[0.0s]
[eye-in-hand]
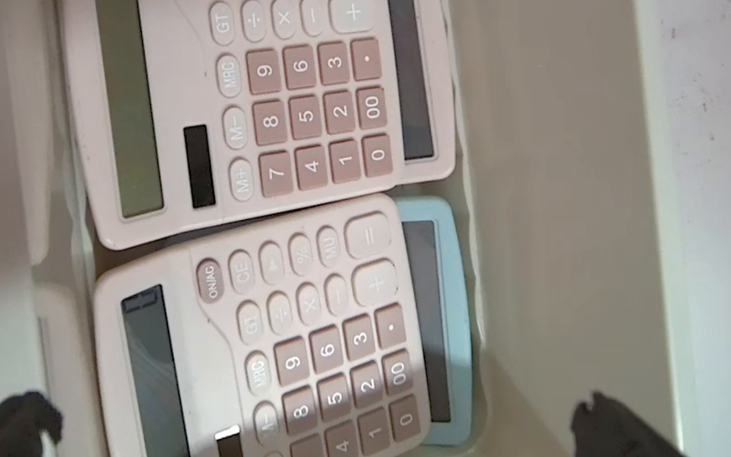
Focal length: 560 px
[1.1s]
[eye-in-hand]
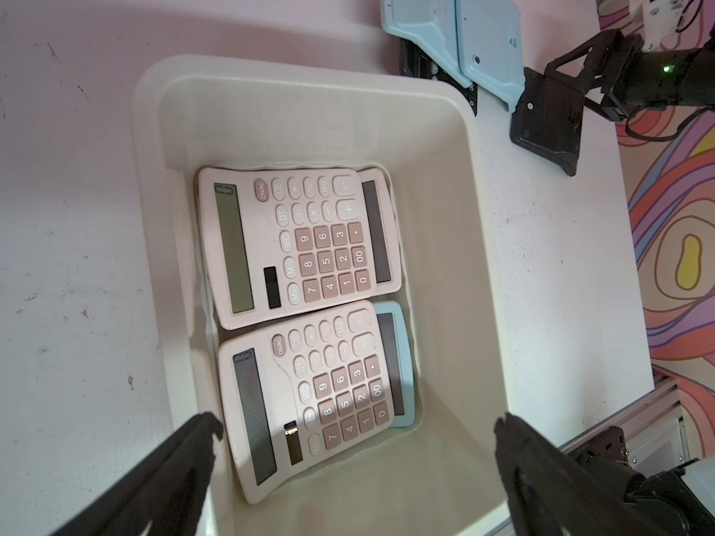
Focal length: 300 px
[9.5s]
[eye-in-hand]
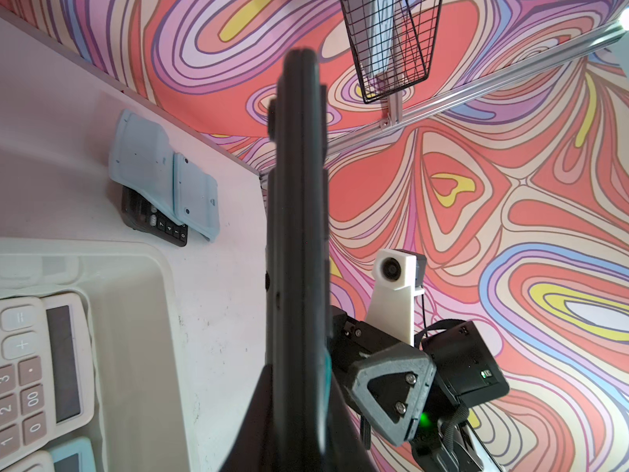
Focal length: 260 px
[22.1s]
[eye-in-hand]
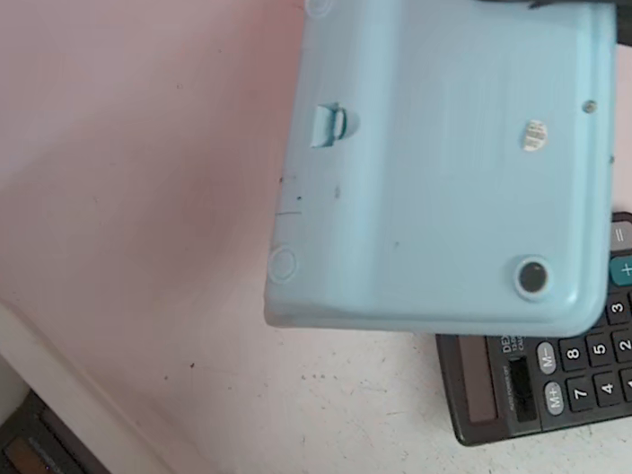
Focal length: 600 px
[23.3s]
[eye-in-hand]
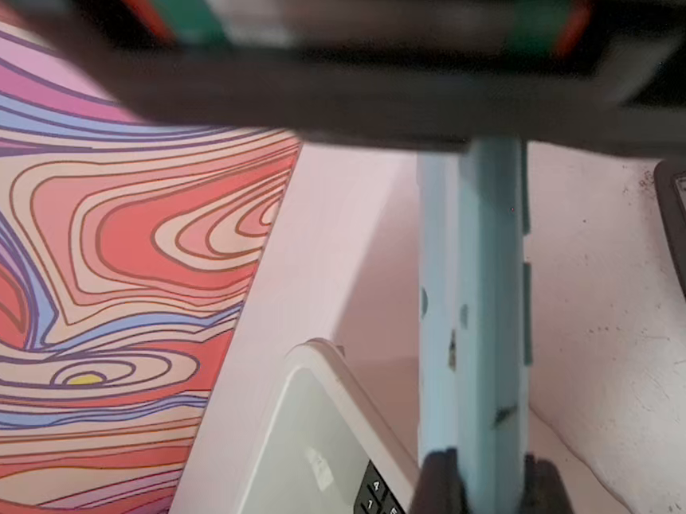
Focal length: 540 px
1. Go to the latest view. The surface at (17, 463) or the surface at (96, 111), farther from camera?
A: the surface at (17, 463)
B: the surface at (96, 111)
A
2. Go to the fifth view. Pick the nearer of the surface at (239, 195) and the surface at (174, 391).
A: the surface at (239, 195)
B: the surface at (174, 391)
A
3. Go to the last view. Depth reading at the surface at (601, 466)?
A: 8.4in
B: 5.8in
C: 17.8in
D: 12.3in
D
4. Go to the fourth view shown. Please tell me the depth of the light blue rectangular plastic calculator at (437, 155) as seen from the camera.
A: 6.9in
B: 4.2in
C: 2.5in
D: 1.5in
A
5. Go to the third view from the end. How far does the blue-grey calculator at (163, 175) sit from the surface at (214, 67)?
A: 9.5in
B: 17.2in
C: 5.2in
A
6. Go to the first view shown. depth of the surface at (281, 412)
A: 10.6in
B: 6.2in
A
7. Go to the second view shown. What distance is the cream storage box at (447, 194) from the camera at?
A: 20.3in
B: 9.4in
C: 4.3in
B
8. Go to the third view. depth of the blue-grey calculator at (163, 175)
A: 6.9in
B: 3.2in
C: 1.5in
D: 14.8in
D
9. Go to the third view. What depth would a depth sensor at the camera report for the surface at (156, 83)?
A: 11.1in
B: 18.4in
B
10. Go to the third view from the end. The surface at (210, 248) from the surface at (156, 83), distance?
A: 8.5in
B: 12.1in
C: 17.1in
B
